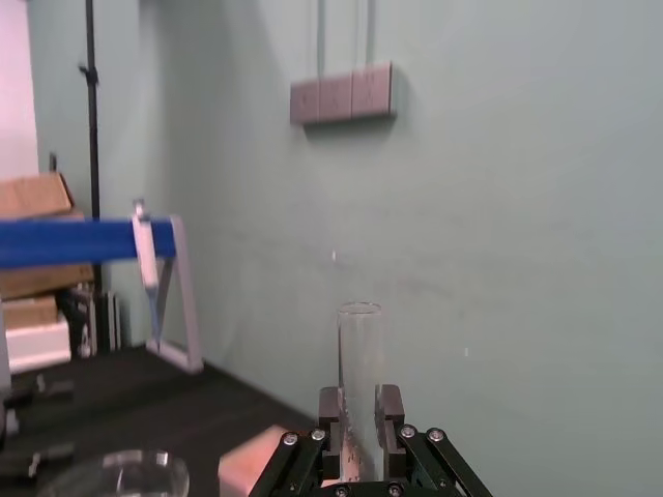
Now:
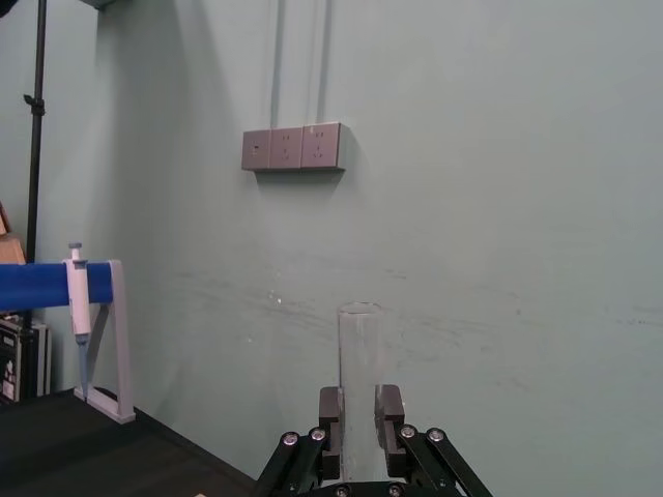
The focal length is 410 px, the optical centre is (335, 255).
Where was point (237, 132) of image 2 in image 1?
[284, 84]
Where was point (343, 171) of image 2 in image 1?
[395, 117]
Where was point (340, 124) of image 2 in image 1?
[391, 66]
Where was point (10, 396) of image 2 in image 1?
[88, 354]
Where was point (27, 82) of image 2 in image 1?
[80, 54]
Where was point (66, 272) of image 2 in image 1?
[132, 226]
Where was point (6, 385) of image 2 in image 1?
[83, 347]
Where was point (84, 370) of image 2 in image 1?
[155, 321]
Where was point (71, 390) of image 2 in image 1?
[143, 346]
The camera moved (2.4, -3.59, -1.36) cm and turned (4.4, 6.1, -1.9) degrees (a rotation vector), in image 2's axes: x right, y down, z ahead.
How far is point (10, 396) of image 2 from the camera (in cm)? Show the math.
In image 1: (88, 354)
Lens distortion: small
Corrected for the turn = (88, 354) rotated by (-4.4, -6.1, 1.9) degrees = (13, 387)
Parallax in y = 387 − 396 = -9 px, too small to triangulate
Depth by eye ≈ 146.8 cm
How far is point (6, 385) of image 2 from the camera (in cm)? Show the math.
In image 1: (83, 347)
Lens distortion: small
Corrected for the turn = (83, 347) rotated by (-4.4, -6.1, 1.9) degrees = (8, 379)
Parallax in y = 379 − 385 = -6 px, too small to triangulate
Depth by eye ≈ 148.7 cm
